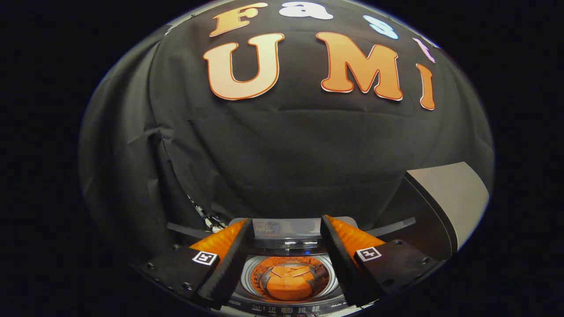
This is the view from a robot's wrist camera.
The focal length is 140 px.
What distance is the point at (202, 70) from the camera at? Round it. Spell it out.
forty-two centimetres
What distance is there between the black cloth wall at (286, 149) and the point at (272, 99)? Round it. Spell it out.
twenty-four centimetres
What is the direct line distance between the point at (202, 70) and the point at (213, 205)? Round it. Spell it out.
eighty-one centimetres
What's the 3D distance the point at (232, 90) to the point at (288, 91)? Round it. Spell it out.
twenty-three centimetres
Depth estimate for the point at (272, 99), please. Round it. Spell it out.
fifty centimetres
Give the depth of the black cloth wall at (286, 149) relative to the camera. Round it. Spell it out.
sixty centimetres
